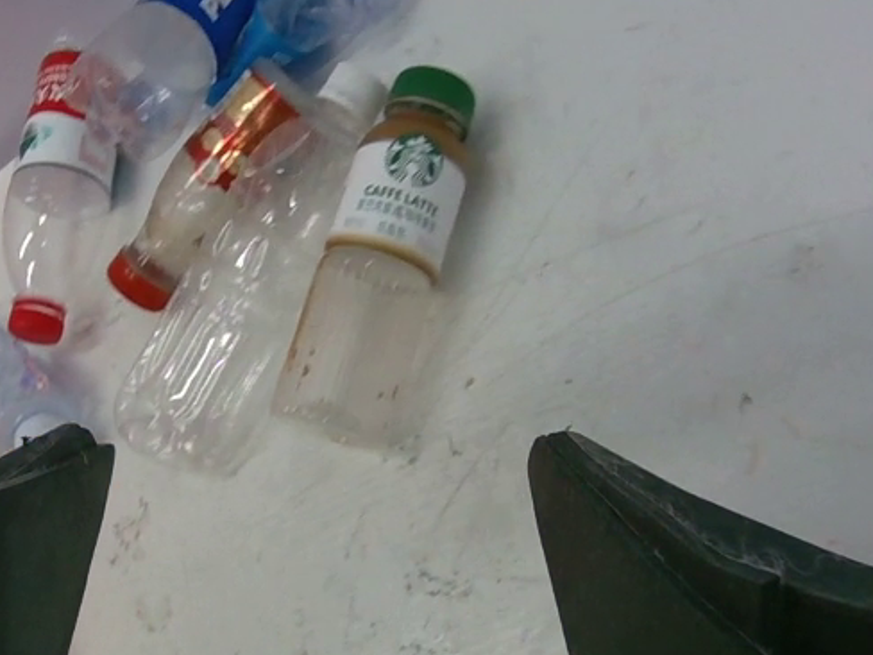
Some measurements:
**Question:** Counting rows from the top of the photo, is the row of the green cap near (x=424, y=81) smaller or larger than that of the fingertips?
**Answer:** The row number is smaller for the green cap near (x=424, y=81).

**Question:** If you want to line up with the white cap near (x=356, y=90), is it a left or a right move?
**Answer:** It's right for the white cap near (x=356, y=90).

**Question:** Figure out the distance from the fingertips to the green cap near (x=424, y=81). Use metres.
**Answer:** 0.244 metres, roughly.

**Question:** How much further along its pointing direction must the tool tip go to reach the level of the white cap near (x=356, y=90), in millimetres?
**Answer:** 250 millimetres in the pointing direction.

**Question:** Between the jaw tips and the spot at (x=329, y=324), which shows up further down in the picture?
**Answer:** The jaw tips are further down in the picture.

